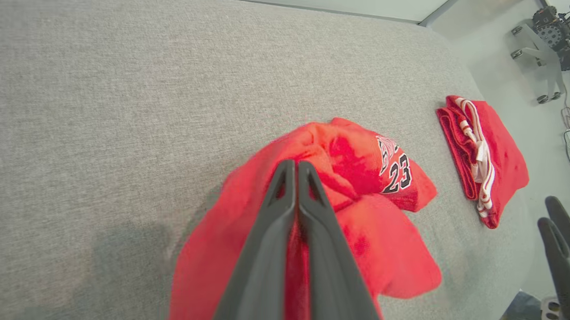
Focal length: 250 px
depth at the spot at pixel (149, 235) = 15.8 cm.
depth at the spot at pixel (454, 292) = 28.1 cm.
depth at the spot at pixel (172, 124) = 18.4 cm.
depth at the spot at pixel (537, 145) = 147.3 cm.
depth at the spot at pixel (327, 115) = 25.4 cm.
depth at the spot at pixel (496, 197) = 32.6 cm.
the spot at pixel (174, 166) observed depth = 17.6 cm.
